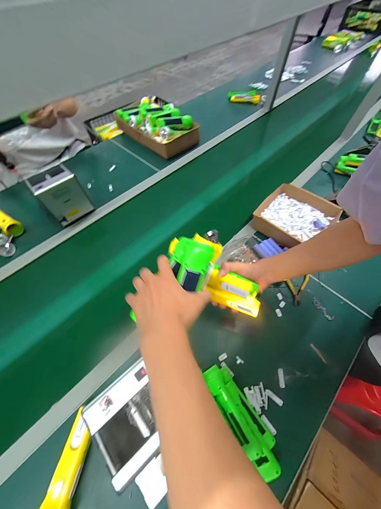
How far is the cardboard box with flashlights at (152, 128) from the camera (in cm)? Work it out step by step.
Edge pixels: (125, 107), (192, 148)
Real size ≈ 36.8 cm
Size in pixels = √((192 − 125)² + (148 − 107)²) = 79 px
Focal length ≈ 190 px
Distance = focal length × real size / size in pixels = 190 × 36.8 / 79 = 88.5 cm
